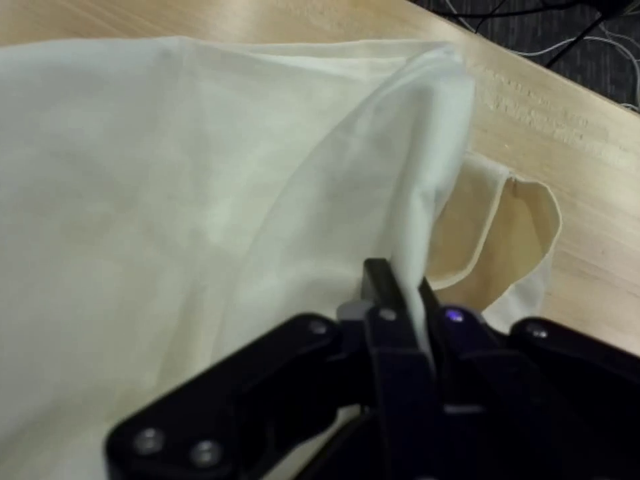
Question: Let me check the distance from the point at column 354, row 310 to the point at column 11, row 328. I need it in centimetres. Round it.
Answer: 16cm.

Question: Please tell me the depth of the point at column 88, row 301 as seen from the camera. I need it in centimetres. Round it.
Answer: 22cm.

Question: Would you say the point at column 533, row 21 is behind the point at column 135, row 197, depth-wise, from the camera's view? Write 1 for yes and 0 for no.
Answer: 1

